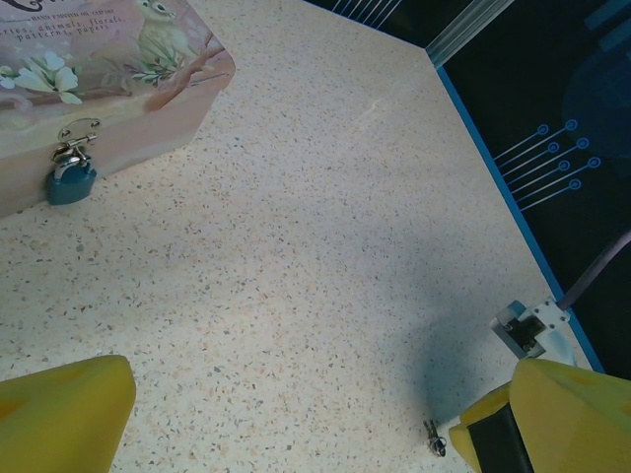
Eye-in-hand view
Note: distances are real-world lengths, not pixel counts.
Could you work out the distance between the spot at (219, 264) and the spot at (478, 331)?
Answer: About 326 mm, straight-line.
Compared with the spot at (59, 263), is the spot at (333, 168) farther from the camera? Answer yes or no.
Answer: Yes
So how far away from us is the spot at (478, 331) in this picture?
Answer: Maybe 455 mm.
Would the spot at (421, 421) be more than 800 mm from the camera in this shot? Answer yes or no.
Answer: No
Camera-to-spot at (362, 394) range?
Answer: Roughly 320 mm.
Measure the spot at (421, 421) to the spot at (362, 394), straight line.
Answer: Roughly 71 mm.
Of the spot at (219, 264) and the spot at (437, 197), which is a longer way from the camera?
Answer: It's the spot at (437, 197).
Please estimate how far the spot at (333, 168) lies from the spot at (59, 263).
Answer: Around 277 mm, point to point.
